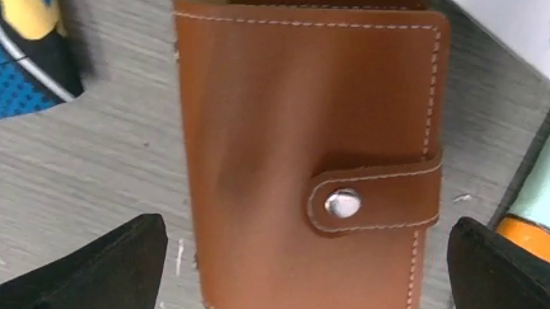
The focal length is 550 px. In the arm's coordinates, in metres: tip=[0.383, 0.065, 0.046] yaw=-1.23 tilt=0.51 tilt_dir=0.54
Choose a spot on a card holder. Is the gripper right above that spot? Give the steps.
Card holder: at (313, 71)
Going straight down, the gripper lands at: (304, 217)
Gap right in the image ≈ 0.002 m
Gap up in the image ≈ 0.042 m
Image right, in the arm's axes = (cos(yaw), sin(yaw)) = (cos(-1.23), sin(-1.23)) = (0.334, -0.942)
Image up, in the arm's axes = (-sin(yaw), cos(yaw)) = (0.942, 0.334)
Move = gap right × image right + gap up × image up = 0.002 × (0.334, -0.942) + 0.042 × (0.942, 0.334) = (0.040, 0.012) m
Target = tip + move = (0.383, 0.065) + (0.040, 0.012) = (0.423, 0.077) m
Distance to move = √(0.040² + 0.012²) = 0.042 m
Lined up (within 0.02 m)? 0.042 ≥ 0.02, so no
